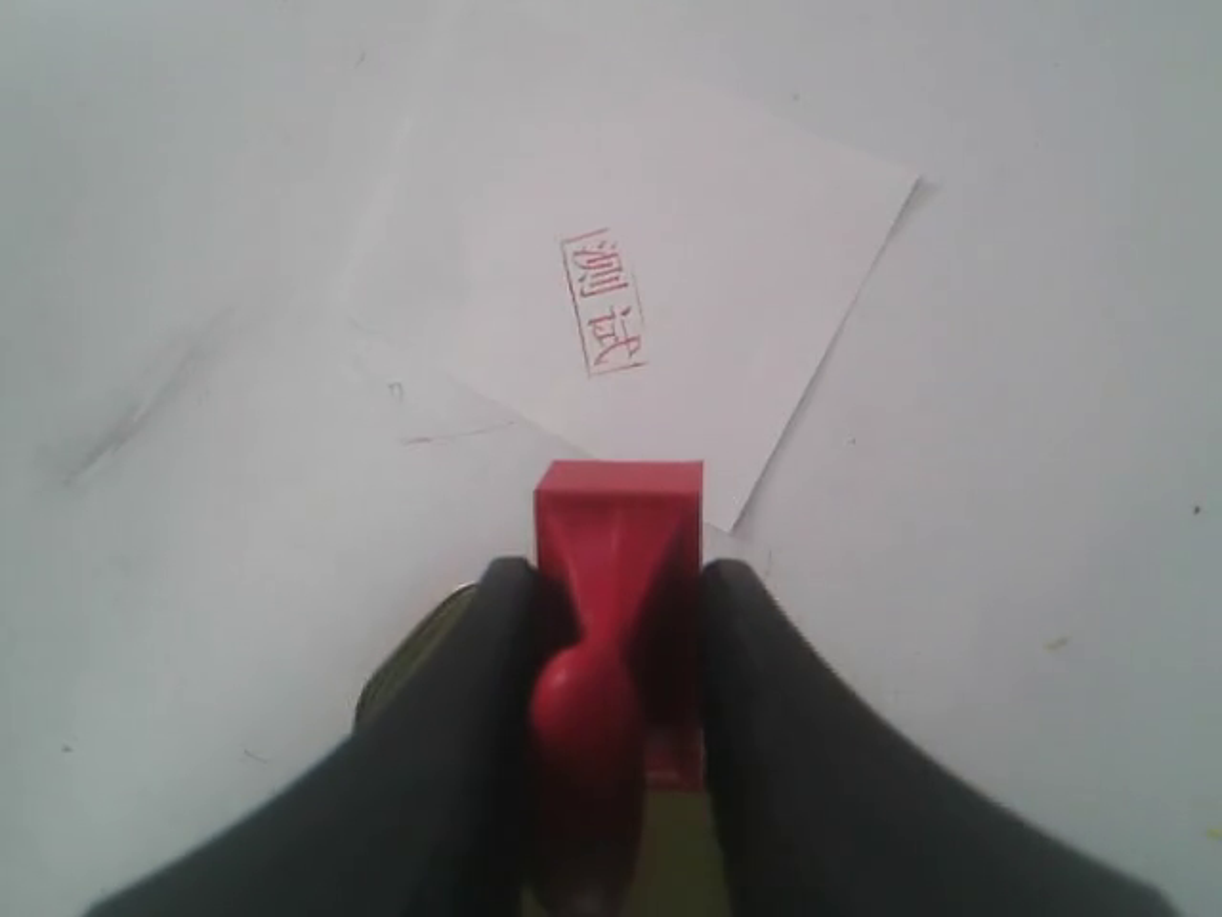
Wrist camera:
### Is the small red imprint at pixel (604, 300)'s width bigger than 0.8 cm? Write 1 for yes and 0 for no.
1

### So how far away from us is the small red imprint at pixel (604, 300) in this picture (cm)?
26.8 cm.

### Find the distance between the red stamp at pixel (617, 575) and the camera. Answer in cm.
10.8 cm.

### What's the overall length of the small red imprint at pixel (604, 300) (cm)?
4.1 cm.

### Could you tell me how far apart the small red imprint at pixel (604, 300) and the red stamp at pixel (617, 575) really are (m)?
0.168 m.

